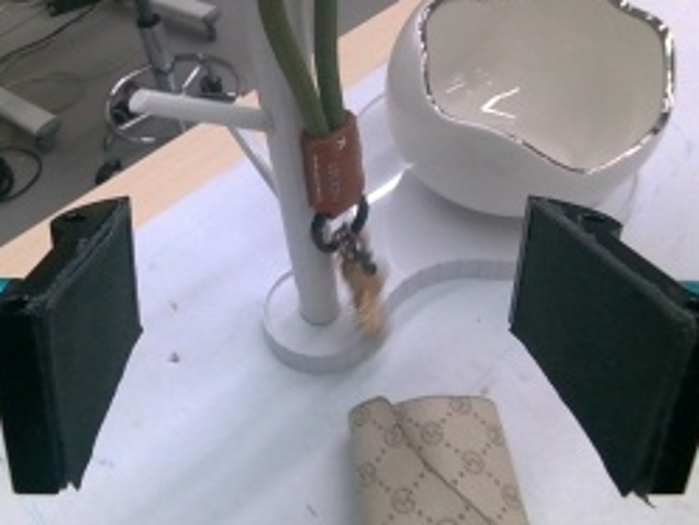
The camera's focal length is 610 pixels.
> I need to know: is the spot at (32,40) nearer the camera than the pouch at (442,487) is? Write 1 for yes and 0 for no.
0
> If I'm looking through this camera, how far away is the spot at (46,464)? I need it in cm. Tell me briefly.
The camera sees the spot at (46,464) at a depth of 7cm.
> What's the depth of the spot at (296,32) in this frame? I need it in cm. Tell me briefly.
The depth of the spot at (296,32) is 18cm.
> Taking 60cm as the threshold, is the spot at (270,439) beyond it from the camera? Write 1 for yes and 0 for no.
0
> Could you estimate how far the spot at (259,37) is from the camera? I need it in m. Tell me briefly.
From the viewpoint of this photo, the spot at (259,37) is 0.18m away.
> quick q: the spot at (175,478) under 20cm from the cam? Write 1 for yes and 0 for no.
0
